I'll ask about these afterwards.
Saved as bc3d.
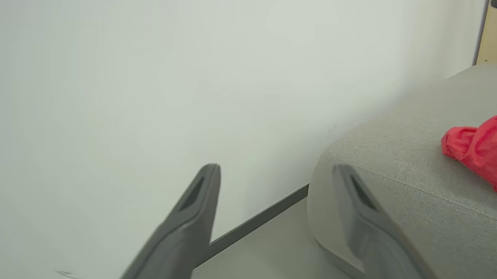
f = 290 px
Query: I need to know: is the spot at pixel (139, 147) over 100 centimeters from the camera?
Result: No
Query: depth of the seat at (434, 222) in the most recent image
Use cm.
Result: 40.9 centimeters
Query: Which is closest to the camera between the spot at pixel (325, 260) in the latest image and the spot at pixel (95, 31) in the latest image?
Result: The spot at pixel (95, 31) in the latest image
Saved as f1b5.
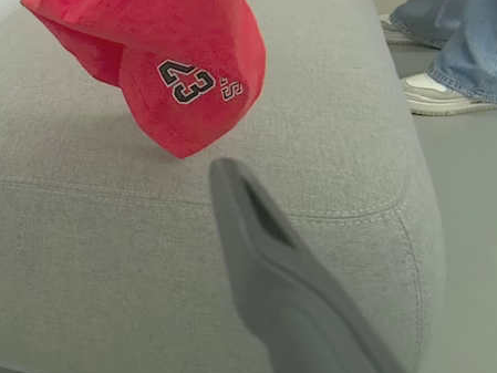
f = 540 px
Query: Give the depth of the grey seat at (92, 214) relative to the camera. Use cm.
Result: 44.4 centimeters
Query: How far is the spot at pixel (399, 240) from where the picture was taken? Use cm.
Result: 45.1 centimeters
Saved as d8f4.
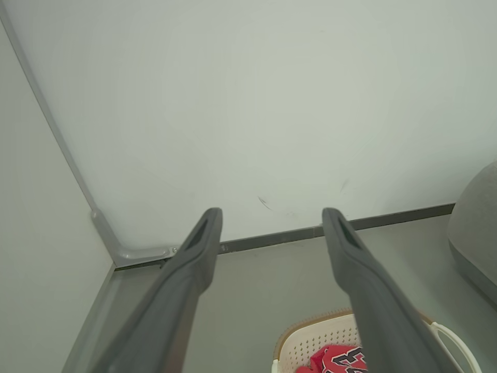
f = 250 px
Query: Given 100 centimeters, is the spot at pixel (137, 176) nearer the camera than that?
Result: Yes
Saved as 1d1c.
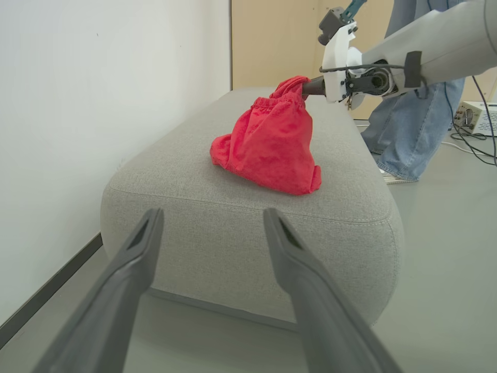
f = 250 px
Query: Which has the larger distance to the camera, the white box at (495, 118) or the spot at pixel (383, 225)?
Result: The white box at (495, 118)
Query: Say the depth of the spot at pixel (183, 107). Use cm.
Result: 125.9 centimeters
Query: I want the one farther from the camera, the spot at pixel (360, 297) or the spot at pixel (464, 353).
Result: The spot at pixel (464, 353)
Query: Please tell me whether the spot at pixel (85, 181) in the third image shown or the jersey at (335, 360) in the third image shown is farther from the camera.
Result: The spot at pixel (85, 181) in the third image shown
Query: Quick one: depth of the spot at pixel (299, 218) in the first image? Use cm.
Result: 92.7 centimeters
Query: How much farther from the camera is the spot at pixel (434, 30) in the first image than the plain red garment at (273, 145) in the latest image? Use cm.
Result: 82.9 centimeters
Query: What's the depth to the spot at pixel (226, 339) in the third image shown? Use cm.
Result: 62.4 centimeters
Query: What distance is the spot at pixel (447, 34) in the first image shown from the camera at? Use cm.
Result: 130.6 centimeters
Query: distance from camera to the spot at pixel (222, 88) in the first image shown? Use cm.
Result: 71.4 centimeters
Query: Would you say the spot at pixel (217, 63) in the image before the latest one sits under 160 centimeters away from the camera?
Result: Yes
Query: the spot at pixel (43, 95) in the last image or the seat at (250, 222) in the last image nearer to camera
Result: The seat at (250, 222) in the last image
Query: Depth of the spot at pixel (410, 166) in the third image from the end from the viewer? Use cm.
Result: 50.2 centimeters
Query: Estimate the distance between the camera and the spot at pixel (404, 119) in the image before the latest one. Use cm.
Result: 71.8 centimeters
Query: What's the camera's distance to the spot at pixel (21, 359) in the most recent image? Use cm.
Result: 47.2 centimeters
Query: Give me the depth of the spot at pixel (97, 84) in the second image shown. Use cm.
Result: 52.4 centimeters
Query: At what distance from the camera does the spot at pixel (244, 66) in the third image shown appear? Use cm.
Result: 66.0 centimeters
